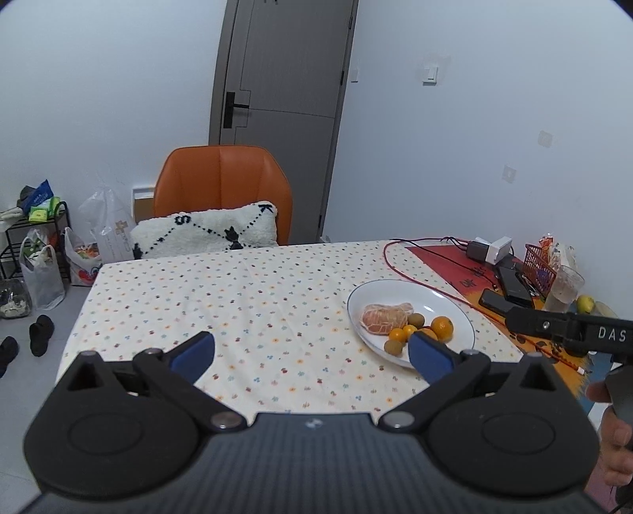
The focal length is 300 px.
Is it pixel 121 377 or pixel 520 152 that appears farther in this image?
pixel 520 152

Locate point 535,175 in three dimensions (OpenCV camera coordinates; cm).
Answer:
(76.3, -30.3, 75.9)

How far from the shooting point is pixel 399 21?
119.4 cm

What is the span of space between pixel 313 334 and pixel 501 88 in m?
1.12

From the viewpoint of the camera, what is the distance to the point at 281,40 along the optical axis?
4.885 ft

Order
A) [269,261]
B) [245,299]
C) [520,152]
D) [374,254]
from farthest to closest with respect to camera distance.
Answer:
[520,152], [374,254], [269,261], [245,299]

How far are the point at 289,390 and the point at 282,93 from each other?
1.87 m

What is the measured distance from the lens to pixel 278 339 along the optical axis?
40.2 centimetres

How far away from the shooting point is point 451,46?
0.95m

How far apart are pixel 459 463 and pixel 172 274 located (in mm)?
544

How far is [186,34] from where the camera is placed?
4.115 ft

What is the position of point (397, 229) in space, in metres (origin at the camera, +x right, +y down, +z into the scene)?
(0.447, -0.181, 1.503)

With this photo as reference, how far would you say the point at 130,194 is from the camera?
161.5 cm

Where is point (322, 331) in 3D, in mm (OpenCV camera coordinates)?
(14, 100, 426)

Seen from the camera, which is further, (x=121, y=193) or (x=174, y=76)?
(x=121, y=193)

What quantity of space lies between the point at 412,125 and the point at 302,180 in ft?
3.20

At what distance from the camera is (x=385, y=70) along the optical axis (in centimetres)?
140.0

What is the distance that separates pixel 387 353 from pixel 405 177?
1224 mm

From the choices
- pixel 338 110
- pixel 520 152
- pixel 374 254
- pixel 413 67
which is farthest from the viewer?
pixel 338 110

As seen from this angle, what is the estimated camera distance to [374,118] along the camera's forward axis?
157.1cm

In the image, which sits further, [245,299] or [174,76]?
[174,76]

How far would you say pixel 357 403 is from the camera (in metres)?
0.32

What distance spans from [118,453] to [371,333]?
413 mm
